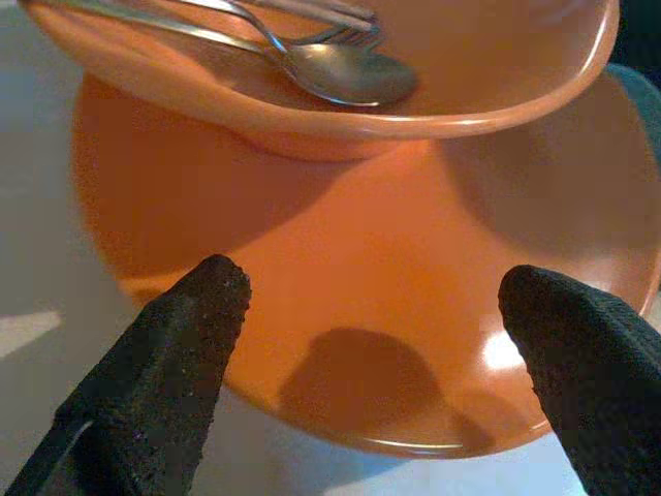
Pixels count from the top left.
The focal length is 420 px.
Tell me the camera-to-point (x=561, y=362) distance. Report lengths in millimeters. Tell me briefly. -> That's 80 mm.
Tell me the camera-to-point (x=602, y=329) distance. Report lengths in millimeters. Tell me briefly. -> That's 70 mm.
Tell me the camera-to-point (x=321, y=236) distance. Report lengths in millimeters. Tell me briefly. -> That's 141 mm.
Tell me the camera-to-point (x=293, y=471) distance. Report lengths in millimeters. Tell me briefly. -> That's 105 mm.
